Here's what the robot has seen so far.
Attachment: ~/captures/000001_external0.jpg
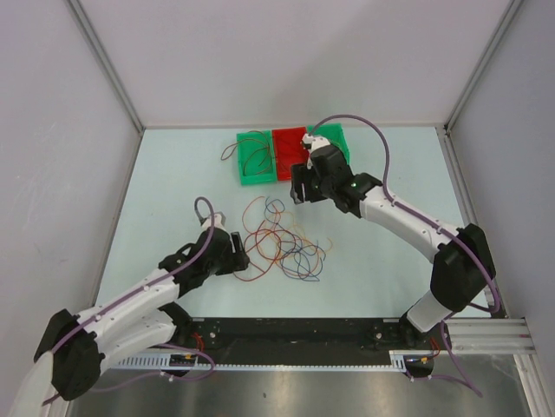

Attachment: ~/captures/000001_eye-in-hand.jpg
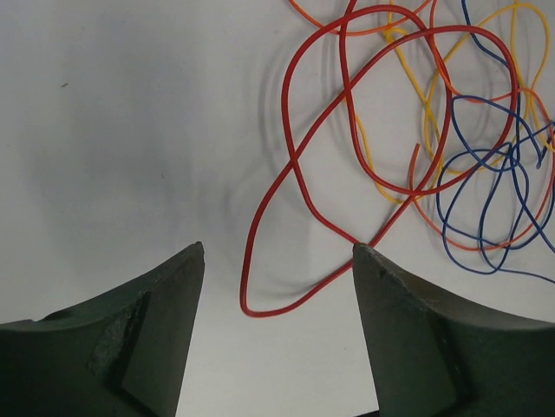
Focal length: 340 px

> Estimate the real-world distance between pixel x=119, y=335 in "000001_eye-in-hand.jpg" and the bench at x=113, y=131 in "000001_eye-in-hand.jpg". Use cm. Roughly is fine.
Close to 11 cm.
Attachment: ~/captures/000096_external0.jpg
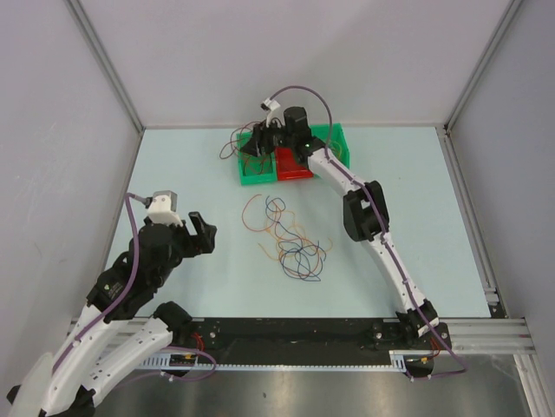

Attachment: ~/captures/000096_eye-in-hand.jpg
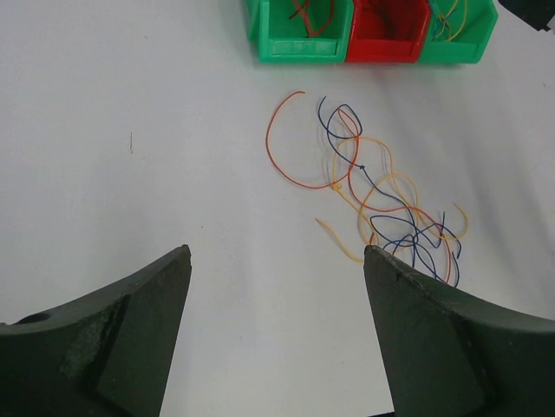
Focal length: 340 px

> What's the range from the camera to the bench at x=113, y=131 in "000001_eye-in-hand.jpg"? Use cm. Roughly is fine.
Estimated at 16 cm.
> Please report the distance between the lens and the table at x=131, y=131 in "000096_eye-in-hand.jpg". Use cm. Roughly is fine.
The table at x=131, y=131 in "000096_eye-in-hand.jpg" sits about 38 cm away.
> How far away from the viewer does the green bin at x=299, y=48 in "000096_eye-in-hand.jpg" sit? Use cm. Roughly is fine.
About 43 cm.
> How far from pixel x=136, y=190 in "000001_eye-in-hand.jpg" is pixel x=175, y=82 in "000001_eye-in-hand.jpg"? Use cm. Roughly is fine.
I get 5 cm.
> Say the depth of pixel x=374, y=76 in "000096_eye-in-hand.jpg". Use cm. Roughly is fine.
50 cm.
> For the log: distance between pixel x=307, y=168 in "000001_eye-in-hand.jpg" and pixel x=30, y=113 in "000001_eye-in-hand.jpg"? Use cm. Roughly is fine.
roughly 13 cm
